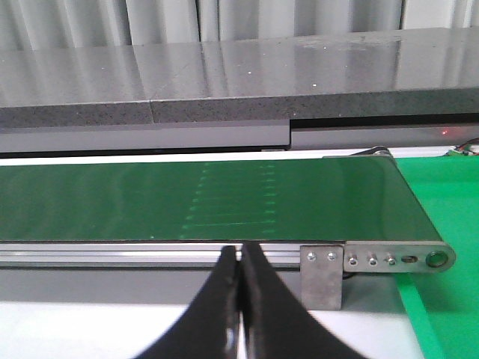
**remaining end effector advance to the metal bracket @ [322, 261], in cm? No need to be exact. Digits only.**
16

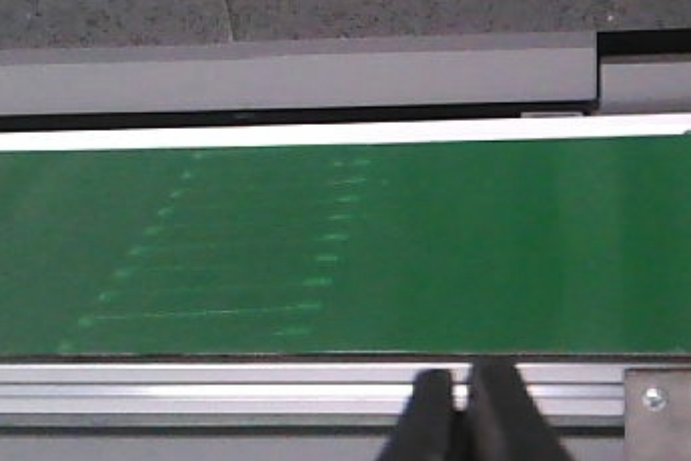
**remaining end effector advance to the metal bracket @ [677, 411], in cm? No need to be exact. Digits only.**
16

